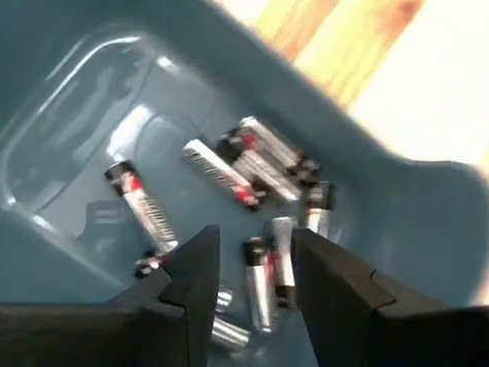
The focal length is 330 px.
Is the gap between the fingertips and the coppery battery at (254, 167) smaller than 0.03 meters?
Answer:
nope
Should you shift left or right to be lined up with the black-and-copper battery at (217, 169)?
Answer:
left
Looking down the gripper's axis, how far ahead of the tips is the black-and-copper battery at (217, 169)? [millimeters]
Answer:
approximately 66 millimeters
